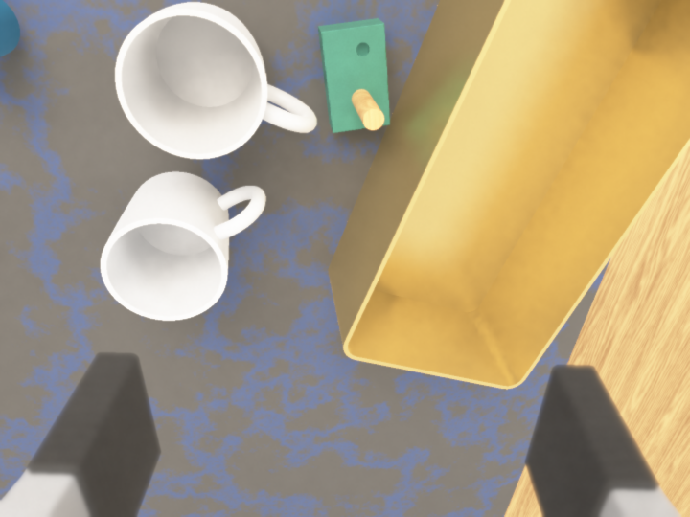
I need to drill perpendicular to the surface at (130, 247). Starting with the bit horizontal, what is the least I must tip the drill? ~3 degrees.
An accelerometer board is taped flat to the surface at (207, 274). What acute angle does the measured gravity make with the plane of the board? ~2 degrees.
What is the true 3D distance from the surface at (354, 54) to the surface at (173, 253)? ~20.8 centimeters.
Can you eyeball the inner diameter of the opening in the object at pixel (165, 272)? ~7.2 centimeters.
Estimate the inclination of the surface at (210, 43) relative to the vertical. ~90 degrees.
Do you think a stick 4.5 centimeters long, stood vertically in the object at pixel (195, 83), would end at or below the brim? Yes.
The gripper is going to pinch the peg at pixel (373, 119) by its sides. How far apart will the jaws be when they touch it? ~1.3 centimeters.
